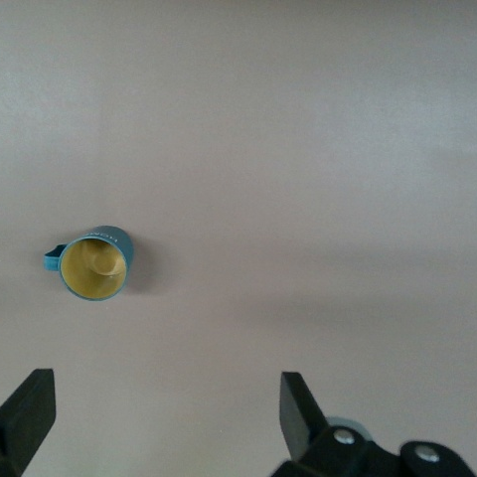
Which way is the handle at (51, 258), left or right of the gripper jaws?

Left.

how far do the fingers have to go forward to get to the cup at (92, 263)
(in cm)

39.8 centimeters.

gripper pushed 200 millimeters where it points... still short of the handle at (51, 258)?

Yes.

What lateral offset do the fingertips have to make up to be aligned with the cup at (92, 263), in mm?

Left by 136 millimeters.

